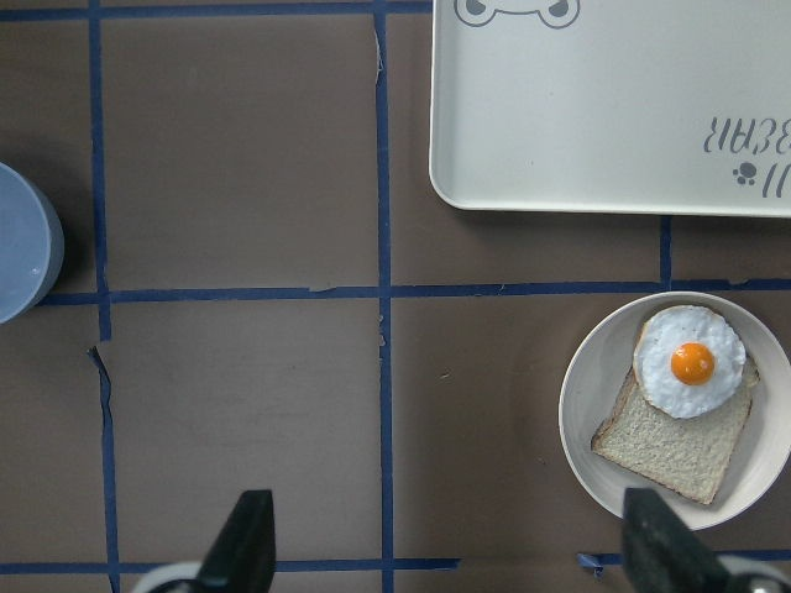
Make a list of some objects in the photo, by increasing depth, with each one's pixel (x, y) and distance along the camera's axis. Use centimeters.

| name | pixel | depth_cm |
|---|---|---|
| fried egg | [689, 361] | 46.0 |
| bread slice | [689, 457] | 47.9 |
| light blue bowl | [31, 232] | 48.0 |
| white tray | [639, 106] | 48.3 |
| white plate | [592, 379] | 48.8 |

